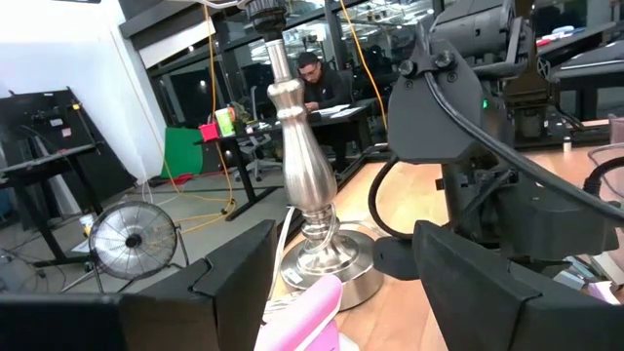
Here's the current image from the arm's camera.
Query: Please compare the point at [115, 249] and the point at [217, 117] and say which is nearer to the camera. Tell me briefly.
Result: the point at [115, 249]
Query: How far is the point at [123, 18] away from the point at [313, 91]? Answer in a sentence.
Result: It comes to 11.7 feet.
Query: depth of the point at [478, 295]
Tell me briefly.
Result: Somewhere near 0.2 feet.
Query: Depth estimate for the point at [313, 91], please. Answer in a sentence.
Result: It's 9.1 feet away.
